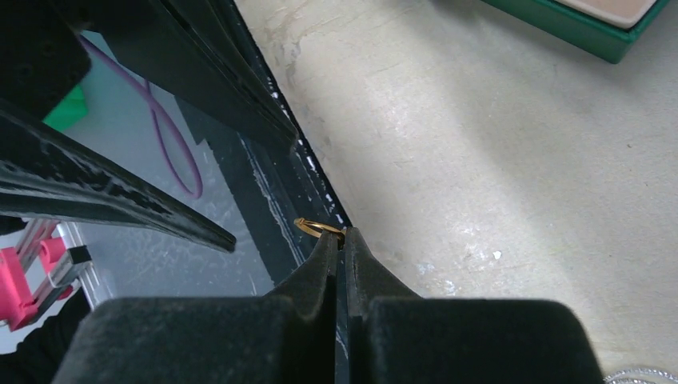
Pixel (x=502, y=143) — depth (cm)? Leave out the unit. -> 22.9
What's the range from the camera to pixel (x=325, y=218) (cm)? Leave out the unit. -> 31.5
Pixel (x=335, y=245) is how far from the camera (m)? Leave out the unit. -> 0.119
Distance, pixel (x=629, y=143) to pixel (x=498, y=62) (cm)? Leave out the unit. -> 8.8
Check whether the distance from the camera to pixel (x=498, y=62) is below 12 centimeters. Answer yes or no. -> No.
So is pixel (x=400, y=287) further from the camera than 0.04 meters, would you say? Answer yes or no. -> Yes.
